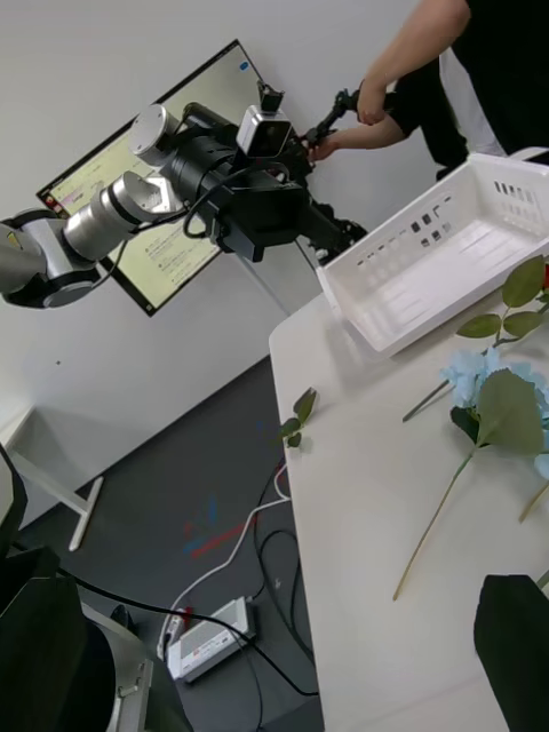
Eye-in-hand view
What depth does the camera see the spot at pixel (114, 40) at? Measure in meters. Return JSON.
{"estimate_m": 2.02}
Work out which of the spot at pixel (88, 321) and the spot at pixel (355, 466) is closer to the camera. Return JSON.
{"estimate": "spot at pixel (355, 466)"}
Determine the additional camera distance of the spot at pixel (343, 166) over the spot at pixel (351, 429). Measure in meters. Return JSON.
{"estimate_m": 1.70}
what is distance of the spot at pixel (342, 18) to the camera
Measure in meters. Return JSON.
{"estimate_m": 2.09}
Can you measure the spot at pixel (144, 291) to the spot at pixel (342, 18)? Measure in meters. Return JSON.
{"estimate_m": 1.59}
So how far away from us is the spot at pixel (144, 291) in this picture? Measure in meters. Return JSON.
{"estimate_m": 2.00}
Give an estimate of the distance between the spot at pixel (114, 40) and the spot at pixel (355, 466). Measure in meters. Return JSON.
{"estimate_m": 2.29}
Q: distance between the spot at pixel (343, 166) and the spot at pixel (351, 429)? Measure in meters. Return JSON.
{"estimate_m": 2.09}
